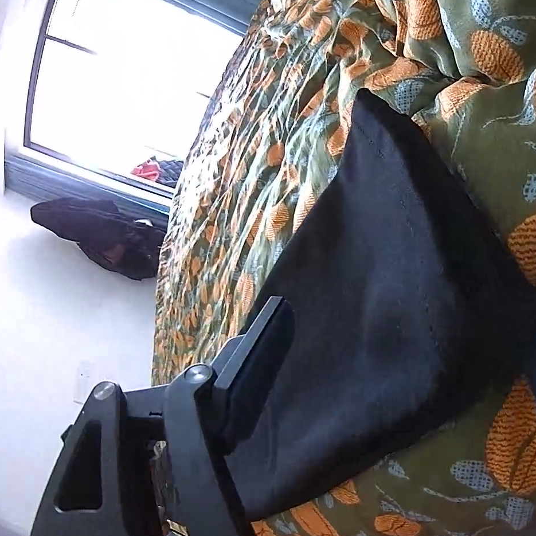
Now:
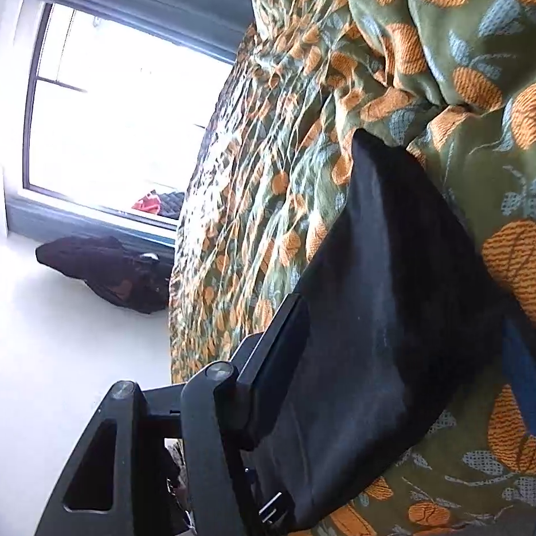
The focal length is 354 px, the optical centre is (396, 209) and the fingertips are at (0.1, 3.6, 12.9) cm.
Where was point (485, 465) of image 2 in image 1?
[473, 479]
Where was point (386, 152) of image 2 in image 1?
[389, 116]
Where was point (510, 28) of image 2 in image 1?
out of view
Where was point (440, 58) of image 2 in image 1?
[458, 19]
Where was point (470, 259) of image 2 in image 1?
[484, 246]
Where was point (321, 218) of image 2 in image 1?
[312, 191]
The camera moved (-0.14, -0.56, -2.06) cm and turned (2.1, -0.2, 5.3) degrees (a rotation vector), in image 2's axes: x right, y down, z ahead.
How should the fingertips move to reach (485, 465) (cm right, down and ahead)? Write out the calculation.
In image 1: (473, 479)
Lens distortion: too large to triangulate
Estimated depth ≈ 10.9 cm
Right of the camera ≈ 3.5 cm
Down from the camera ≈ 10.1 cm
From the fingertips = (right, down, depth) − fingertips = (3.5, 10.1, 10.9) − (0.1, 3.6, 12.9) = (3.4, 6.5, -2.0) cm
If I closed now, would that point be between the fingertips? no
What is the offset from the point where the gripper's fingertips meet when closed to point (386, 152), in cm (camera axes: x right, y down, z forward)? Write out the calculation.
In image 1: (389, 116)
Lens distortion: too large to triangulate
Estimated depth ≈ 16.6 cm
Right of the camera = (x − centre x) × depth / focal length = (386 − 396) × 16.6 / 354 = -0.5 cm
Down from the camera = (y − centre y) × depth / focal length = (152 − 209) × 16.6 / 354 = -2.7 cm
From the fingertips = (right, down, depth) − fingertips = (-0.5, -2.7, 16.6) − (0.1, 3.6, 12.9) = (-0.6, -6.3, 3.7) cm
If I closed now, would that point be between the fingertips? no
